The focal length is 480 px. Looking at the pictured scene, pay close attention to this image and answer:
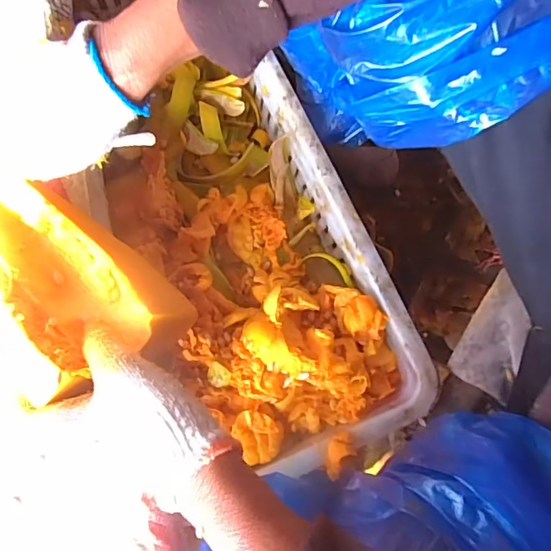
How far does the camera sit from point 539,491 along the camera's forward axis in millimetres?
282

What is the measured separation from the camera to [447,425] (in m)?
0.33

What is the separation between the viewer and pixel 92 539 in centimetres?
32.4

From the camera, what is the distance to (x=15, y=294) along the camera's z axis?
11.79 inches

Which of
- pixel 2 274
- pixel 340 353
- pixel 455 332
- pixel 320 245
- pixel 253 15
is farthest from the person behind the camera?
pixel 455 332

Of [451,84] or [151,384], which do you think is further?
[451,84]

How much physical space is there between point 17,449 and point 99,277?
0.14 meters

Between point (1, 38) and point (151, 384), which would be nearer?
point (151, 384)

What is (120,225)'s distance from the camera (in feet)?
1.48

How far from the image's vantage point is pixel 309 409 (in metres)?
0.43

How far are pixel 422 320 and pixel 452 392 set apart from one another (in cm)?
28.2

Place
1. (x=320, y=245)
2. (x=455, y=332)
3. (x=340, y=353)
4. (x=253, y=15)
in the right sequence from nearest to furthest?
(x=253, y=15), (x=340, y=353), (x=320, y=245), (x=455, y=332)

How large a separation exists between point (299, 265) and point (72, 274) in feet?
0.71

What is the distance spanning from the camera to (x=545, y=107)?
0.31 meters

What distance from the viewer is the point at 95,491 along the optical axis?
33.1cm

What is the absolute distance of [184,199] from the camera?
0.47 metres

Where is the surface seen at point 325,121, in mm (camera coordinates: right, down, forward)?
(44, -144, 454)

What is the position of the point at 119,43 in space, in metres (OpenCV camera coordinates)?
(-0.083, -0.122, 0.242)

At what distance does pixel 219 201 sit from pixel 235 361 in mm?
156

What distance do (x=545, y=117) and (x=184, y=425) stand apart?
0.28 meters

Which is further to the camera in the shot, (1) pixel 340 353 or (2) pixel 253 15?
(1) pixel 340 353

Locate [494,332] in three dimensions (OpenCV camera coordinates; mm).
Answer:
(174, 45, 424)

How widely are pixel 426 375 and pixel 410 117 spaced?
0.21m
